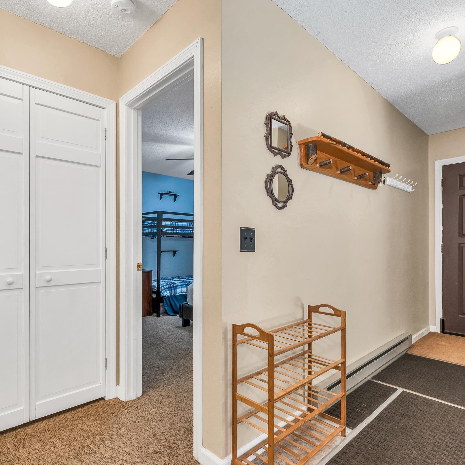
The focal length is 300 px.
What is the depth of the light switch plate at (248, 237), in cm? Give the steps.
Edges: (247, 227), (247, 251)
Physical span ≈ 12.1 cm
Span in the image = 251 - 227 = 24 px
Distance = focal length × physical span / span in the image = 300 × 12.1 / 24 = 151.2 cm
